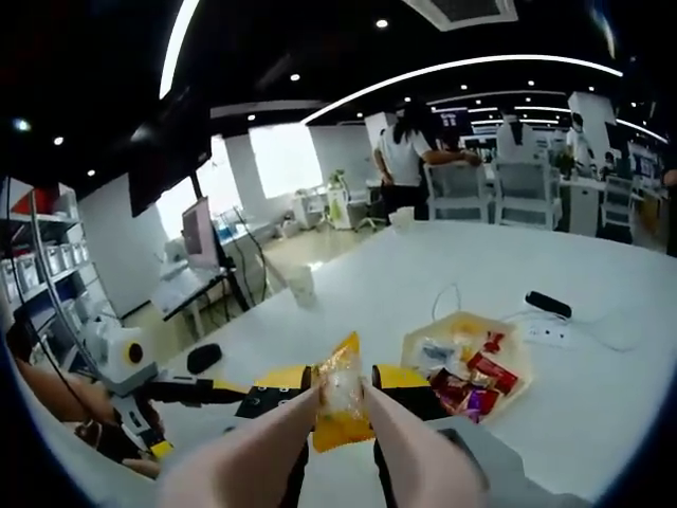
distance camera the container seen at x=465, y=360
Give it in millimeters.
276 millimetres or so.

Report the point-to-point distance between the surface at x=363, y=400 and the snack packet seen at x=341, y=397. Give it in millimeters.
They're about 12 millimetres apart.

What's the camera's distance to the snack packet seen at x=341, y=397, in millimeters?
Estimated at 99 millimetres.

